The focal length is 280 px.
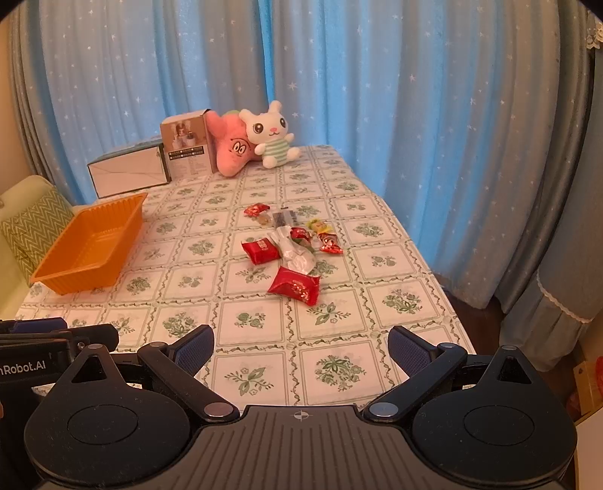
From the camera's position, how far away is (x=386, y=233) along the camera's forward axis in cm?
49.5

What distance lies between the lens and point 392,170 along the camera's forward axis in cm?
100.4

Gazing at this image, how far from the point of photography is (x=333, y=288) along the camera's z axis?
1.307 feet

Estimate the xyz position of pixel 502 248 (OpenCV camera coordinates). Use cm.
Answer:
(88.5, -5.4, 100.6)

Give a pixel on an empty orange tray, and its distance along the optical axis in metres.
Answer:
(91,245), 0.538 metres

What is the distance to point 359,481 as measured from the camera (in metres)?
0.037

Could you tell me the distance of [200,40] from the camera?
752mm

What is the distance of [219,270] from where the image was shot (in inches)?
17.50

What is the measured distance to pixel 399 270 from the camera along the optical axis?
1.366ft

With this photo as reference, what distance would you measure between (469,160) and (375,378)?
1011 mm

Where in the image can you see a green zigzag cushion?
(36, 222)

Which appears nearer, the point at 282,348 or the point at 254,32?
the point at 282,348

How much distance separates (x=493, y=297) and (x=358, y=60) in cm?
132.8

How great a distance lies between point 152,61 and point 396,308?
120.3 centimetres

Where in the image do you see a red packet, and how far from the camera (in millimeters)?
[295,285], 370 millimeters

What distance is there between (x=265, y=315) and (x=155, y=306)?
178 millimetres

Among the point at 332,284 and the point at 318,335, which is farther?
the point at 332,284

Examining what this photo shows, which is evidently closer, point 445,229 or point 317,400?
point 317,400

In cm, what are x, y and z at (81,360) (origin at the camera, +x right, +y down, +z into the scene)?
(-6.8, 3.1, 6.4)

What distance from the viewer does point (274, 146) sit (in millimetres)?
731
